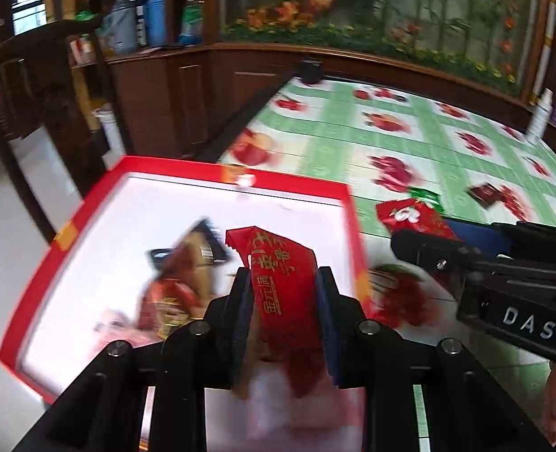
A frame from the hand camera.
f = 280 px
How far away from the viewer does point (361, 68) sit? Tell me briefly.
112.8 centimetres.
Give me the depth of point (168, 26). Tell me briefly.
About 113.3 centimetres.
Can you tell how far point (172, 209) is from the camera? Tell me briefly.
Approximately 26.6 centimetres.
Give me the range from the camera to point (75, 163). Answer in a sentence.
It's roughly 47.5 centimetres from the lens.
